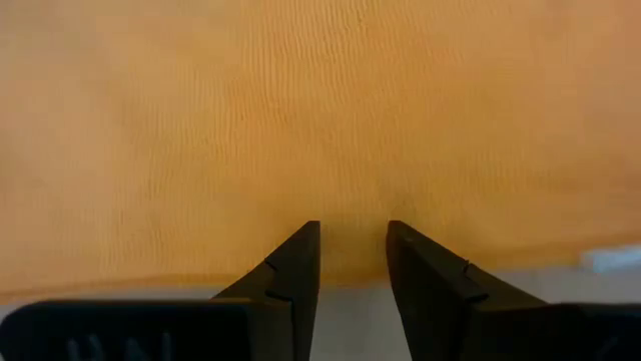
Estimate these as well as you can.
depth of pixel (560, 237)
In centimetres, please. Answer: I'd say 11.3 cm.
the depth at pixel (135, 170)? In centimetres, please. Answer: Somewhere near 12.8 cm.
What depth does the camera see pixel (149, 17) at? In centimetres, please. Answer: It's roughly 14.2 cm from the lens.
